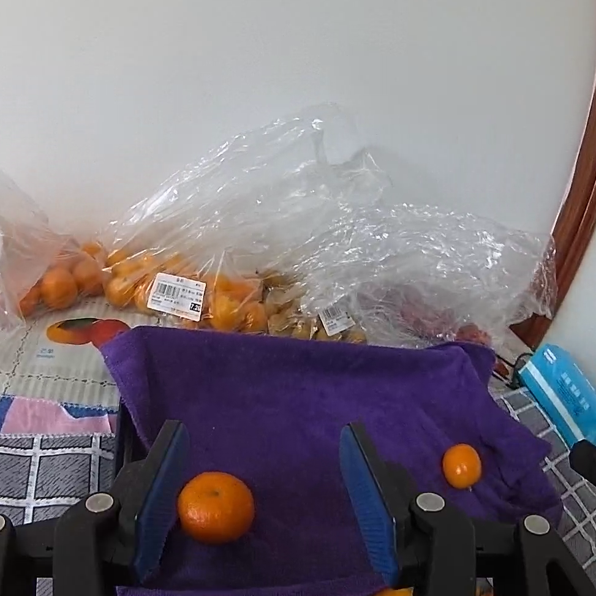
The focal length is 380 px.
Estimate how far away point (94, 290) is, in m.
0.359
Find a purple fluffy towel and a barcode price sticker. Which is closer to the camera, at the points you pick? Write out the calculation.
Purple fluffy towel: at (265, 407), depth ≈ 29.1 cm
Barcode price sticker: at (173, 294), depth ≈ 35.0 cm
Depths: 29.1 < 35.0
Closer to the camera: purple fluffy towel
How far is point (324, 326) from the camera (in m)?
0.368
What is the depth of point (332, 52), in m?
0.330
